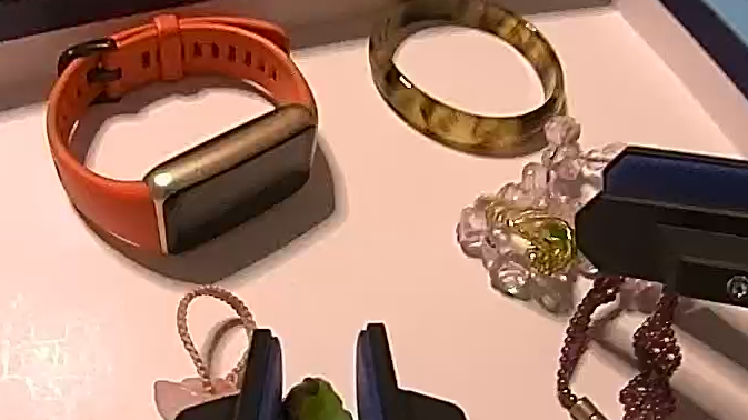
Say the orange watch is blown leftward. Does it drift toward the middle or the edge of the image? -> The edge
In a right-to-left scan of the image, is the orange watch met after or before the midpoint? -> After
